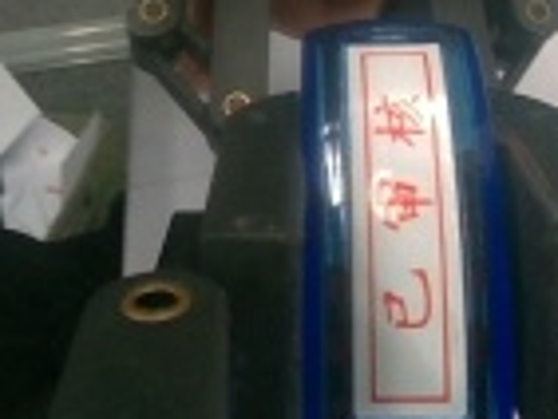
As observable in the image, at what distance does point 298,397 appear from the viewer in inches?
3.17

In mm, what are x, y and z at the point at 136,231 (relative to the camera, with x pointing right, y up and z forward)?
(-48, -7, 295)

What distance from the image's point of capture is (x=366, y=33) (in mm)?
90

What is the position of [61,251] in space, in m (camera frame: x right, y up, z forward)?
(-0.094, -0.017, 0.382)

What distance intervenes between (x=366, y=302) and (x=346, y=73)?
0.023m

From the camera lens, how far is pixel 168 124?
0.323 meters

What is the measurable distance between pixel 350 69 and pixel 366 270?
0.069 ft

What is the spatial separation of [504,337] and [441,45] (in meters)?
0.030

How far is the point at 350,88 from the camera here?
3.41 inches

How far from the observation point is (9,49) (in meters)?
1.323

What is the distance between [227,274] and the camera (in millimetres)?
76

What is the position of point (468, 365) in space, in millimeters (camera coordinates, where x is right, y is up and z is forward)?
(18, -14, 81)

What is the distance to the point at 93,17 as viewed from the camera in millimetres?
1346

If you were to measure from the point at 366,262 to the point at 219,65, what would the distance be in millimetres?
88

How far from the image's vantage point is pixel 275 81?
1.084ft

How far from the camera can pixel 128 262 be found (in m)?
0.288
